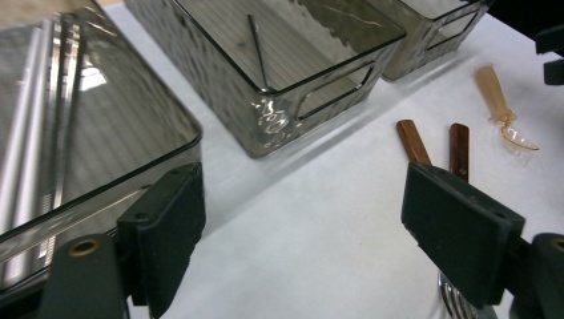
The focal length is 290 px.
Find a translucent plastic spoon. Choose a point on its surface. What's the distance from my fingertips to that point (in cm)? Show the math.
Where the fingertips would meet: at (306, 178), depth ~ 11.4 cm
Translucent plastic spoon: at (504, 116), depth ~ 31.1 cm
Ahead = object depth - fingertip depth = 31.1 - 11.4 = 19.7 cm
Right of the fingertips ~ 23.3 cm
Down from the fingertips ~ -5.5 cm
Total distance = sqrt(ahead**2 + right**2 + down**2) = sqrt(19.7**2 + 23.3**2 + (-5.5)**2) = 31.0 cm
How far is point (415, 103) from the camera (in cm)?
31.2
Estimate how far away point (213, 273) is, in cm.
19.0
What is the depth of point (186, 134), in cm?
17.5
